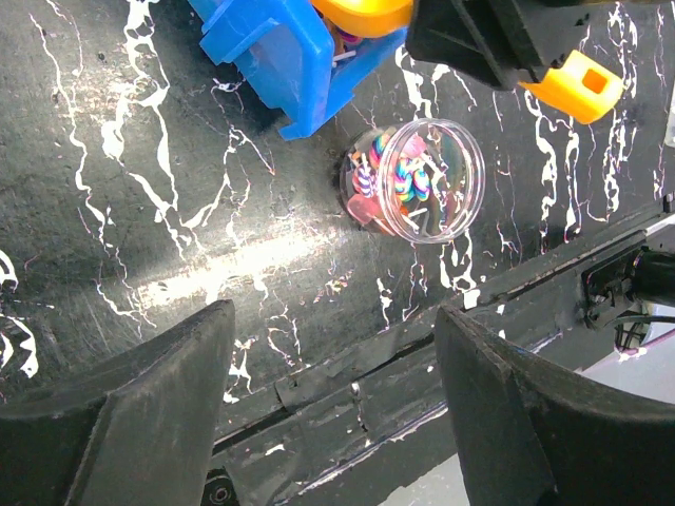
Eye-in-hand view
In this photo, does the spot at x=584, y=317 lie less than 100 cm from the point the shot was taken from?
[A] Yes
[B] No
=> A
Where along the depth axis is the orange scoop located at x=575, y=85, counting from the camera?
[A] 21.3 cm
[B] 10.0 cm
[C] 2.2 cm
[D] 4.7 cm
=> A
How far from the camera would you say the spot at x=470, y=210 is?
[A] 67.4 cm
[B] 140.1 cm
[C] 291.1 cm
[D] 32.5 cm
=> D
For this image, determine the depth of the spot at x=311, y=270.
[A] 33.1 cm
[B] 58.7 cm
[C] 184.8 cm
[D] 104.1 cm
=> A
